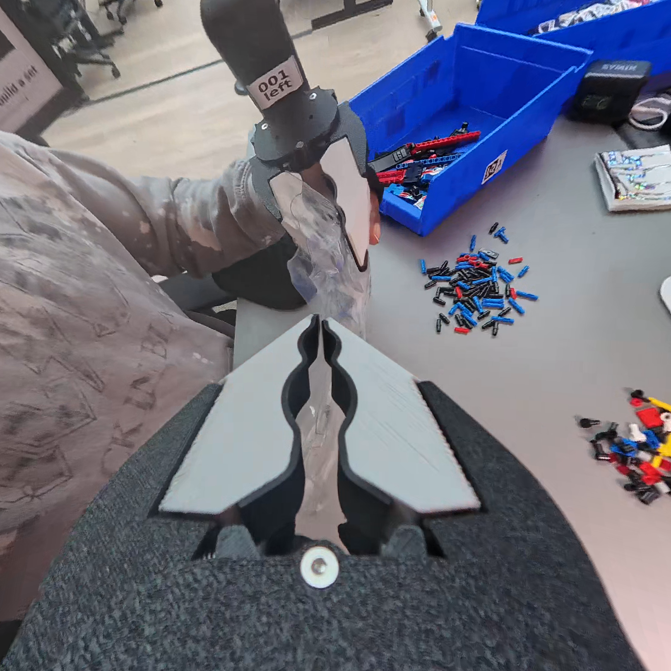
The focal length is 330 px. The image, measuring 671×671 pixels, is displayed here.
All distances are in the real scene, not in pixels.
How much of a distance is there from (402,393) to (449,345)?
0.33 meters

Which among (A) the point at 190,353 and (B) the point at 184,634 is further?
(A) the point at 190,353

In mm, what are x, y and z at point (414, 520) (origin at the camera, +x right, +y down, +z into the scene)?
(15, 35, 62)

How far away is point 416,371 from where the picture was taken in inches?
15.40

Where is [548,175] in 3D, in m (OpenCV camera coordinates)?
(0.301, -0.224, 0.497)

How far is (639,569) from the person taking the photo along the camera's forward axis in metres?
0.27

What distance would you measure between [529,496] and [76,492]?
33.6 centimetres

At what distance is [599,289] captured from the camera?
39.8 cm

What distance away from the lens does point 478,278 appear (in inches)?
17.10

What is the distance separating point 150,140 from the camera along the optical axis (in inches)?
88.19

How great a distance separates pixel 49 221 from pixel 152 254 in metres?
0.14

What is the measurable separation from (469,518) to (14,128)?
0.85 meters

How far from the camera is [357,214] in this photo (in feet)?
0.76

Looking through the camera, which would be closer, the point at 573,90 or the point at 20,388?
the point at 20,388

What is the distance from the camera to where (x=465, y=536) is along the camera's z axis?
0.193 feet

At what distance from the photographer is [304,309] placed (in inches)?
18.41

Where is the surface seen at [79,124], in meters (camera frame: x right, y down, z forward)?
(-1.958, -1.602, 2.571)

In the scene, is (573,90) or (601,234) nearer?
(601,234)

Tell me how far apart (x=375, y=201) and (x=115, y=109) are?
3280 millimetres

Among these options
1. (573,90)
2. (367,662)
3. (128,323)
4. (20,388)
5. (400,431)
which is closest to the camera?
(367,662)

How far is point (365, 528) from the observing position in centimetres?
7.4

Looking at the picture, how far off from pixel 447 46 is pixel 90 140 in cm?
284.6

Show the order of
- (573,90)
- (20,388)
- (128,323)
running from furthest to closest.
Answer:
(573,90) → (128,323) → (20,388)
